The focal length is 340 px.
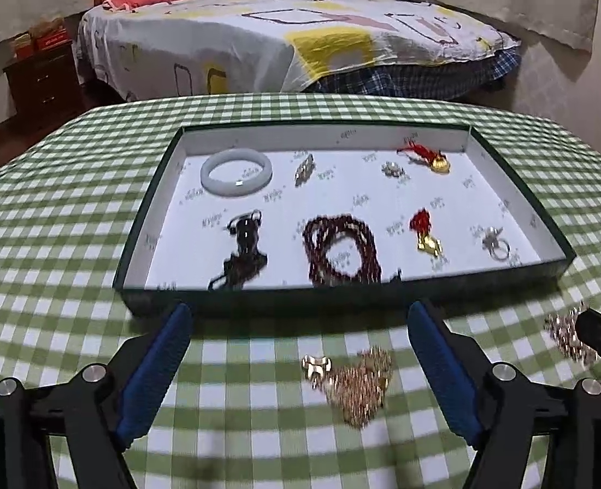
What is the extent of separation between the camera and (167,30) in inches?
29.81

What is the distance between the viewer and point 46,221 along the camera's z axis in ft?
0.877

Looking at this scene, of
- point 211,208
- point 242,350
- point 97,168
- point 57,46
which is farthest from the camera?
point 57,46

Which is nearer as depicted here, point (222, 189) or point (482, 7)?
point (222, 189)

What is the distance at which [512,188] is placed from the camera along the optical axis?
0.280 meters

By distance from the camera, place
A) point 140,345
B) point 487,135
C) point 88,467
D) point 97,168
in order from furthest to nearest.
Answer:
point 487,135
point 97,168
point 140,345
point 88,467

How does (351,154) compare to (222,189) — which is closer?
(222,189)

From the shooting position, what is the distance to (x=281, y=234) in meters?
0.263

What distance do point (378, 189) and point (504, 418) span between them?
26.5cm

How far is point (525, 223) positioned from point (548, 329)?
0.358 ft

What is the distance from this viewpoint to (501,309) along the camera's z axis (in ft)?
0.695

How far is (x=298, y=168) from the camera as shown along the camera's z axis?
31.7 centimetres

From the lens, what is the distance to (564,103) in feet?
3.893

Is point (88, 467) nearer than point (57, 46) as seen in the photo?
Yes

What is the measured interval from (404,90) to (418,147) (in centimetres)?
54.1

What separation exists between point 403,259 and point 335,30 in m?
0.528

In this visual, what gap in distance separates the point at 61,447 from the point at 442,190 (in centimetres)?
37.2

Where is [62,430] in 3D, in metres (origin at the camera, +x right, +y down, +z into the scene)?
(-0.058, 0.048, 0.058)

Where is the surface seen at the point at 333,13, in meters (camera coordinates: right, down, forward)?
(0.090, -0.631, 0.767)

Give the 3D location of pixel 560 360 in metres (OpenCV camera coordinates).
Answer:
(0.185, 0.088, 0.178)

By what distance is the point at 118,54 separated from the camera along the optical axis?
3.628ft

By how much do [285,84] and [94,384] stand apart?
558 mm

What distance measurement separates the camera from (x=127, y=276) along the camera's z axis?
19.7 centimetres
